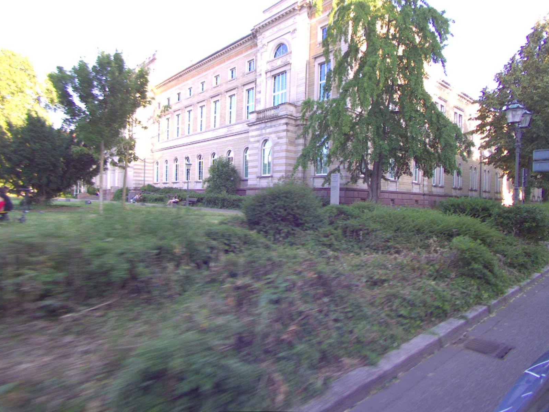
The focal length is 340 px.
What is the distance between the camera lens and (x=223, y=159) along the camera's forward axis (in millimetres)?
36501

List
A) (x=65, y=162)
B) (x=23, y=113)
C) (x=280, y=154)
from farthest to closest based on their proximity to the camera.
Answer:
(x=280, y=154) → (x=65, y=162) → (x=23, y=113)

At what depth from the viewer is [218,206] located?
30.7m

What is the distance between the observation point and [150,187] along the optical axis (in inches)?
1940

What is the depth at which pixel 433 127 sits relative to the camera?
1748cm

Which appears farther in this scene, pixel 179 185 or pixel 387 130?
pixel 179 185

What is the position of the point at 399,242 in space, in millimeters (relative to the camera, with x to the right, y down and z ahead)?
(2829, 795, 7826)

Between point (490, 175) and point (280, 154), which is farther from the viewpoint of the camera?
point (490, 175)

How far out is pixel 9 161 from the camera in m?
19.6

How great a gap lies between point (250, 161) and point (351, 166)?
12753mm

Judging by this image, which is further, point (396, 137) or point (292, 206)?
point (396, 137)

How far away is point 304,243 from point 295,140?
24115 mm

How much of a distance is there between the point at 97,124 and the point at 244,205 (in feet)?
30.2

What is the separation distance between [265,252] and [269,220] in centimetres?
182

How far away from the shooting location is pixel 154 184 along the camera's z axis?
54.2 metres

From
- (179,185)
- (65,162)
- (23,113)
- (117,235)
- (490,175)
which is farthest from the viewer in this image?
(490,175)

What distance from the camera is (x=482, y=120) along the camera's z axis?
84.7ft

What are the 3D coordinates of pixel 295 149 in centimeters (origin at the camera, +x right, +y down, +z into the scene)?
(185, -492, 3076)

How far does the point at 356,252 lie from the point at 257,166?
25.8 metres

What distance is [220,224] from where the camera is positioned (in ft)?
22.1

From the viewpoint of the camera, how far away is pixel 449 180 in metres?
43.7

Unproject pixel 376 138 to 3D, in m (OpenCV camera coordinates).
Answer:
(5.73, -3.68, 19.36)

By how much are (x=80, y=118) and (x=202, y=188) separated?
2967 cm
